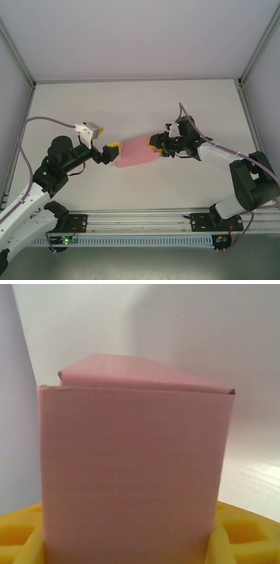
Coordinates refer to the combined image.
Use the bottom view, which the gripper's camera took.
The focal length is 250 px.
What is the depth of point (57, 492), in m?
0.056
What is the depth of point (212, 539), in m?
0.062
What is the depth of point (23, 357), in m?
0.689
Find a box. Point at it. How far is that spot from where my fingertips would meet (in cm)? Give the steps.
Where the fingertips would meet: pixel (121, 505), depth ≈ 9.4 cm
Box: pixel (134, 455), depth ≈ 5.5 cm
Ahead = object depth − fingertip depth = 5.5 − 9.4 = -3.9 cm
Right of the fingertips ≈ 0.2 cm
Down from the fingertips ≈ -2.6 cm
Distance = √(ahead² + right² + down²) = √((-3.9)² + 0.2² + (-2.6)²) = 4.7 cm
